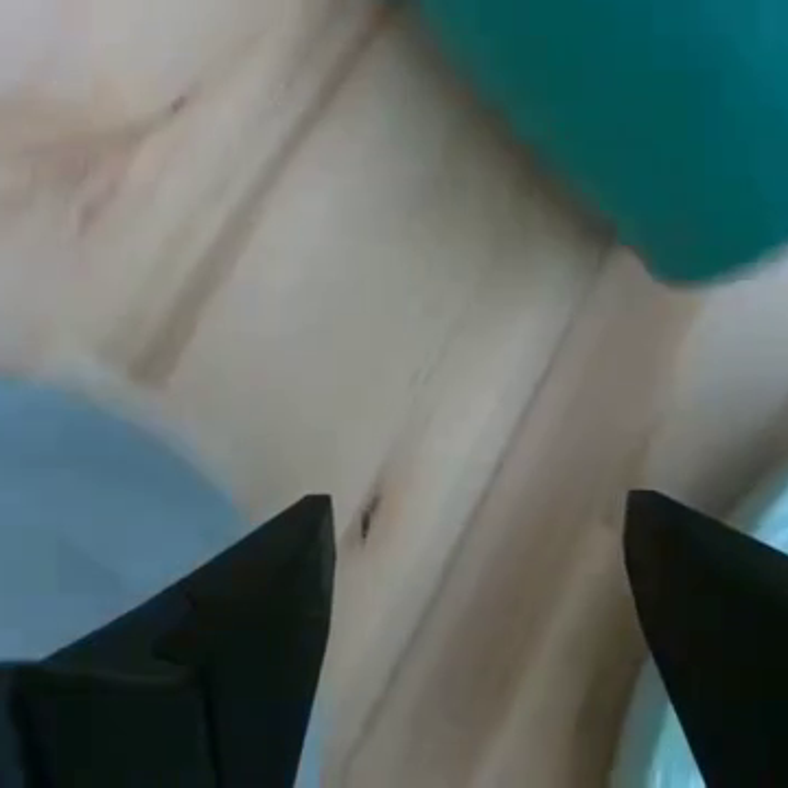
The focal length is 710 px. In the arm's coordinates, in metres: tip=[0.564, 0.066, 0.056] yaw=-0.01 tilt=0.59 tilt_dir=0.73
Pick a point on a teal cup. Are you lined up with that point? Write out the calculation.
Teal cup: at (716, 112)
Spot straight below the gripper: (356, 497)
Offset right in the picture: about 0.045 m
Offset up in the picture: about 0.071 m
Picture right, in the arm's axes = (cos(yaw), sin(yaw)) = (cos(-0.01), sin(-0.01)) = (1.000, -0.010)
Picture up, in the arm's axes = (-sin(yaw), cos(yaw)) = (0.010, 1.000)
Move = offset right * picture right + offset up * picture up = 0.045 * (1.000, -0.010) + 0.071 * (0.010, 1.000) = (0.046, 0.071) m
Goal = tip + move = (0.564, 0.066) + (0.046, 0.071) = (0.610, 0.137) m
Length of the move = sqrt(0.046^2 + 0.071^2) = 0.085 m
Lined up (within 0.02 m)? 0.085 >= 0.02, so no
